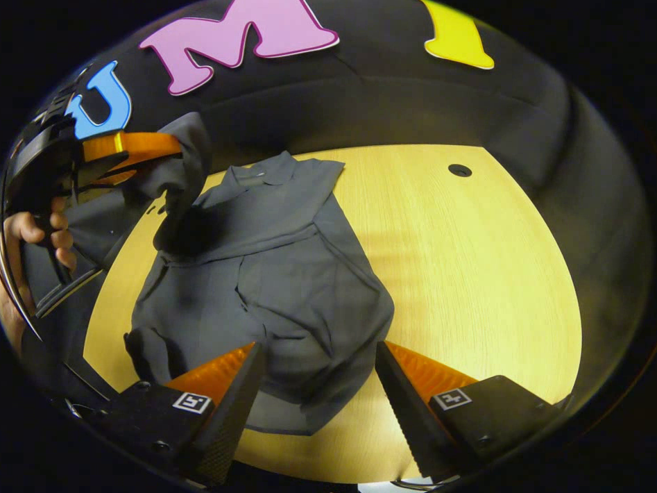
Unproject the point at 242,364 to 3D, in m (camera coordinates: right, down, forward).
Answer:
(-0.049, 0.079, 0.106)

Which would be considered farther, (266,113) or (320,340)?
(266,113)

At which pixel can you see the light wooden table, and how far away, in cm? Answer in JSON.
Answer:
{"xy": [479, 275], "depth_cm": 26.0}

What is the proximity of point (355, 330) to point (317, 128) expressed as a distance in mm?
487

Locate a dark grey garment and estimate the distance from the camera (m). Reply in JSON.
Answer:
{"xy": [277, 275], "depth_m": 0.321}

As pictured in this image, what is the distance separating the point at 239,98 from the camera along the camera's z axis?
340 mm

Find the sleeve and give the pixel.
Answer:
(184,185)

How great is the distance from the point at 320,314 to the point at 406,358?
16.7 centimetres

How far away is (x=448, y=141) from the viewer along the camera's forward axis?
476 millimetres

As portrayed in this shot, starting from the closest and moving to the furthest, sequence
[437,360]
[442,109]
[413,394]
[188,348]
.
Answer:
1. [413,394]
2. [437,360]
3. [188,348]
4. [442,109]

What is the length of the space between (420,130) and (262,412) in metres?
0.69

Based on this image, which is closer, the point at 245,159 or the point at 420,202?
the point at 420,202

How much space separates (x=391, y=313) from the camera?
0.809 feet

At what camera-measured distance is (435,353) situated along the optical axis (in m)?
0.21

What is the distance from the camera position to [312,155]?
541 millimetres

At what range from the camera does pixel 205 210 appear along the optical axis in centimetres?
47.7

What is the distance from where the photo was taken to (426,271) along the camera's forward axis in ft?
0.93

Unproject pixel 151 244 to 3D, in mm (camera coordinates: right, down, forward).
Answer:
(-476, -10, 460)

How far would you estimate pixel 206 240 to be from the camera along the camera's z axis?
1.313ft

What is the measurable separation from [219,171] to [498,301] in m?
0.76
